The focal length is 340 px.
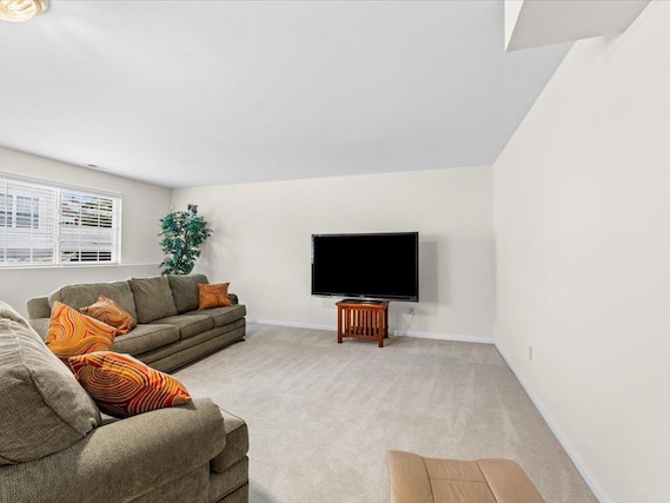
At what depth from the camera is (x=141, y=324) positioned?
3.63 metres

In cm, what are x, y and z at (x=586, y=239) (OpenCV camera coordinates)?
(135, -6, 188)

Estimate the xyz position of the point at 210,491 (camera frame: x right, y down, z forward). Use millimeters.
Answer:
(-481, 923, 1313)

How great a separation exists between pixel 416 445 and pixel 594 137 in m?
2.03

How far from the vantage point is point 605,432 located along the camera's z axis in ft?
5.54

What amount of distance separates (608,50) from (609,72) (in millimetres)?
106

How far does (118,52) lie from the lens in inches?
81.2

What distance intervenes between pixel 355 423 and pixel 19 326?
2.02 m

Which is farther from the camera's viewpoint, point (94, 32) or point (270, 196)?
point (270, 196)

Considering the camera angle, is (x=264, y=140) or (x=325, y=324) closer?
(x=264, y=140)

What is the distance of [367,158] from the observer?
4420 mm

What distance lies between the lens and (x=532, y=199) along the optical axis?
2.85 m

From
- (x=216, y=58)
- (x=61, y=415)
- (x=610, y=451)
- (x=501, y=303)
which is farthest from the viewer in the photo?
(x=501, y=303)

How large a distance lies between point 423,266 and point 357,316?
3.87 ft

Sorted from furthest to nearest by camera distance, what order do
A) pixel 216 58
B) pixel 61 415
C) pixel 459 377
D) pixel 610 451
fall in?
pixel 459 377 → pixel 216 58 → pixel 610 451 → pixel 61 415

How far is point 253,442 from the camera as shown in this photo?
7.20ft

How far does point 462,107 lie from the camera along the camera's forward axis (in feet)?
9.54

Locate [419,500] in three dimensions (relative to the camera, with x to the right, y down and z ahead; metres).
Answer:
(0.27, 0.81, 1.13)

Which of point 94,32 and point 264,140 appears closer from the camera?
point 94,32

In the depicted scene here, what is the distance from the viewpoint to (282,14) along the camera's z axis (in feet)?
5.78

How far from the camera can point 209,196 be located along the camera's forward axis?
620 centimetres

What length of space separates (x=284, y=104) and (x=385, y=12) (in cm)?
126

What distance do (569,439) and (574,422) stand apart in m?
0.15
